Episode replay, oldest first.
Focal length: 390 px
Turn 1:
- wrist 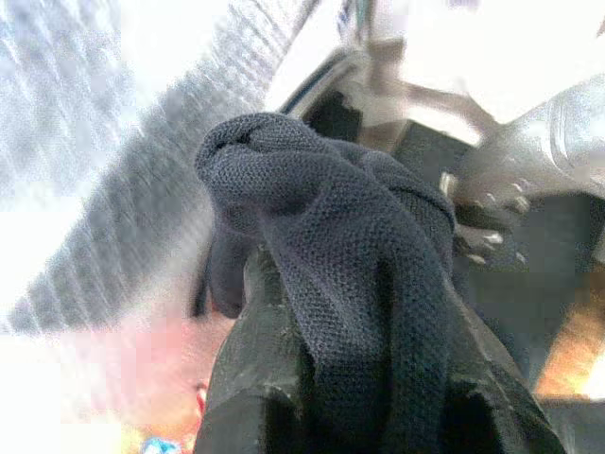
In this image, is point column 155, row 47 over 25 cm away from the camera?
no
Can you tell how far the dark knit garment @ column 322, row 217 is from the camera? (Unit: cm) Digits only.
6.0
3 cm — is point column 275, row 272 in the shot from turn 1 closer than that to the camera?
no
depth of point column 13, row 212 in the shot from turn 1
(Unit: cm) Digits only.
12.6
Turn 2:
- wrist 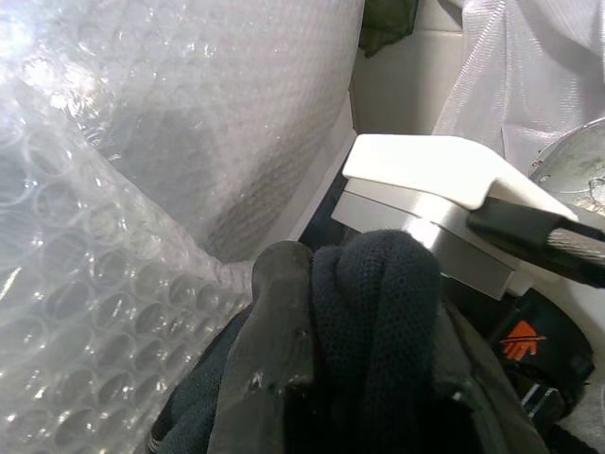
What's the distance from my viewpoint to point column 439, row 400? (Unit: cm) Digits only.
5.6
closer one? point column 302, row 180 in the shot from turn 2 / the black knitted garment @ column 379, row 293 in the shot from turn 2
black knitted garment @ column 379, row 293 in the shot from turn 2
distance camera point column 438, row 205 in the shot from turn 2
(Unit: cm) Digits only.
8.5
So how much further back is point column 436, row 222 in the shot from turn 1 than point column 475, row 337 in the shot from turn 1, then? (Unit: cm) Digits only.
2.4
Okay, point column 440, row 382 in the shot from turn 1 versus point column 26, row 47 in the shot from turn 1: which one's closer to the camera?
point column 440, row 382 in the shot from turn 1
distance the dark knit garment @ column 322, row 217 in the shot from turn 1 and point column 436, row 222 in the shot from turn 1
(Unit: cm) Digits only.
3.7
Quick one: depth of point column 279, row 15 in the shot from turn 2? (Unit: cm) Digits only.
16.9
